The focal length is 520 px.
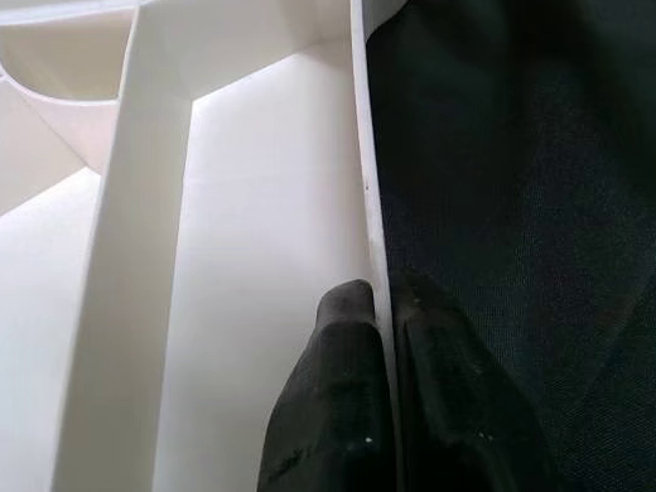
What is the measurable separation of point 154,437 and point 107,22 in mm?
143

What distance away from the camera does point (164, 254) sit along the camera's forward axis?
6.20 inches

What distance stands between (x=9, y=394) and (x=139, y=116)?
9.3 cm

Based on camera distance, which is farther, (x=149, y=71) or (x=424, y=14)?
(x=424, y=14)

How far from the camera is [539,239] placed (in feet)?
0.539

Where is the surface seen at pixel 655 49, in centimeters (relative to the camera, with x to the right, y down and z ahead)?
(13.0, -7.8, 20.0)

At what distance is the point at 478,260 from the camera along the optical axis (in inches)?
6.44

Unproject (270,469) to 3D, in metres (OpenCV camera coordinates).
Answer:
(-0.007, 0.027, 0.061)

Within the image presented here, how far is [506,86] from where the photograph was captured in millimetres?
198

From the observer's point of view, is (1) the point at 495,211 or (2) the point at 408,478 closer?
(2) the point at 408,478

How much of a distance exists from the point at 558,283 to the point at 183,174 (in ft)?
0.420

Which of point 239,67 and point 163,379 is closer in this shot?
point 163,379

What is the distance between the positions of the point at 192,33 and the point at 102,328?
0.357ft

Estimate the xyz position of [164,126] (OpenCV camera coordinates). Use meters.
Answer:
(-0.056, -0.041, 0.175)

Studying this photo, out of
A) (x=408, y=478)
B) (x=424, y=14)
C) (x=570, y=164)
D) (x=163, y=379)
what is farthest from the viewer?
(x=424, y=14)

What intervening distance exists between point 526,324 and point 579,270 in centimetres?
2.6

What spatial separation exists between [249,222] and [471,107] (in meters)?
0.097

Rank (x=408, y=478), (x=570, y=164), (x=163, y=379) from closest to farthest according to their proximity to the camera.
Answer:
(x=408, y=478), (x=163, y=379), (x=570, y=164)

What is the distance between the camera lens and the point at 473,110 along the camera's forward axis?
194 millimetres

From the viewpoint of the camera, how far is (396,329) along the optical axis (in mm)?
75

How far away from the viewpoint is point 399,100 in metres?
0.203

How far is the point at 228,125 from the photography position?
18.7 cm

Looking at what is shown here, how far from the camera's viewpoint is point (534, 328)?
150 millimetres
